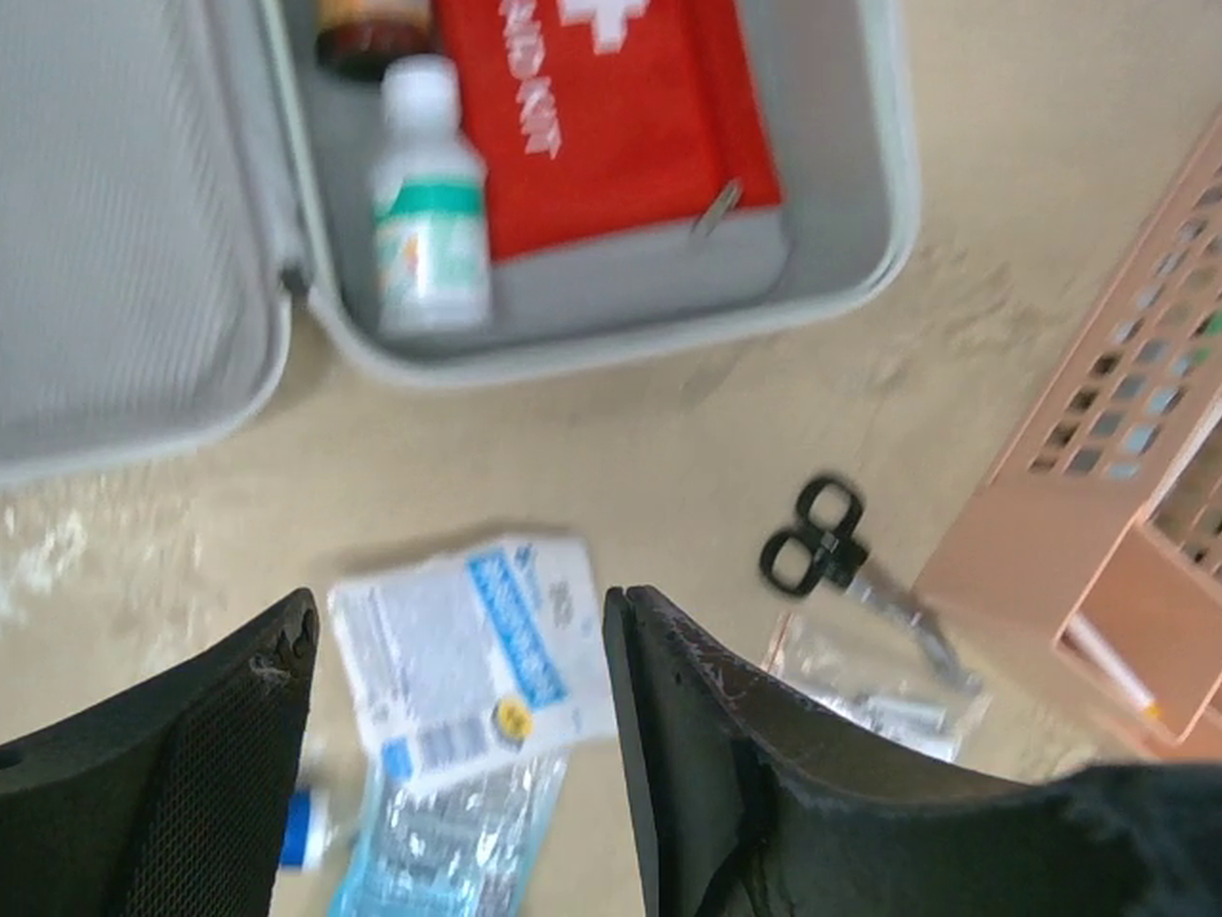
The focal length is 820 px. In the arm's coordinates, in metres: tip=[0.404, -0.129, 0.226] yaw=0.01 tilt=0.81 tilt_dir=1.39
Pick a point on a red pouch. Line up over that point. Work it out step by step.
Red pouch: at (613, 115)
Where the gripper would land: (406, 504)
Gap right in the image ≈ 0.083 m
Gap up in the image ≈ 0.161 m
Image right, in the arm's axes = (cos(yaw), sin(yaw)) = (cos(0.01), sin(0.01)) = (1.000, 0.010)
Image up, in the arm's axes = (-sin(yaw), cos(yaw)) = (-0.010, 1.000)
Move = gap right × image right + gap up × image up = 0.083 × (1.000, 0.010) + 0.161 × (-0.010, 1.000) = (0.081, 0.162) m
New position = tip + move = (0.404, -0.129) + (0.081, 0.162) = (0.485, 0.033) m
Length of the move = √(0.081² + 0.162²) = 0.181 m
Lined up already (within 0.02 m)? 0.181 ≥ 0.02, so no
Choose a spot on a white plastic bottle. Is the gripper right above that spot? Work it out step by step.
White plastic bottle: at (428, 176)
Where the gripper would land: (406, 504)
Gap right in the image ≈ 0.005 m
Gap up in the image ≈ 0.125 m
Image right, in the arm's axes = (cos(yaw), sin(yaw)) = (cos(0.01), sin(0.01)) = (1.000, 0.010)
Image up, in the arm's axes = (-sin(yaw), cos(yaw)) = (-0.010, 1.000)
Move = gap right × image right + gap up × image up = 0.005 × (1.000, 0.010) + 0.125 × (-0.010, 1.000) = (0.004, 0.125) m
New position = tip + move = (0.404, -0.129) + (0.004, 0.125) = (0.408, -0.004) m
Length of the move = √(0.004² + 0.125²) = 0.125 m
Lined up (within 0.02 m)? 0.125 ≥ 0.02, so no
